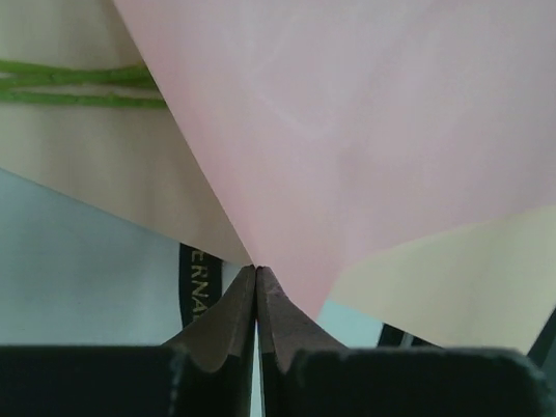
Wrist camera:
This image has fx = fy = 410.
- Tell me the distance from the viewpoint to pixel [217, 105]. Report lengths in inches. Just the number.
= 7.4
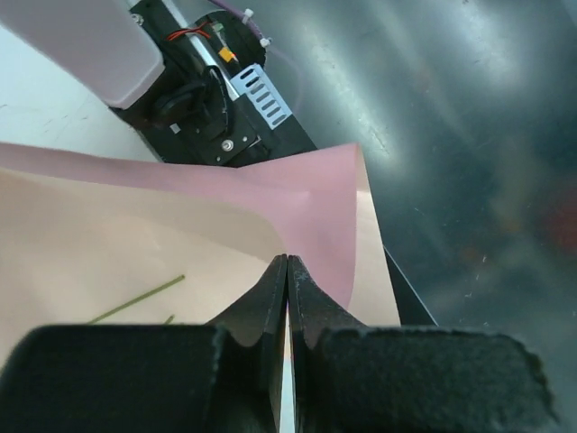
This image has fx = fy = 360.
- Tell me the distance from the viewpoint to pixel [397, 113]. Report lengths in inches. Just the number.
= 16.3
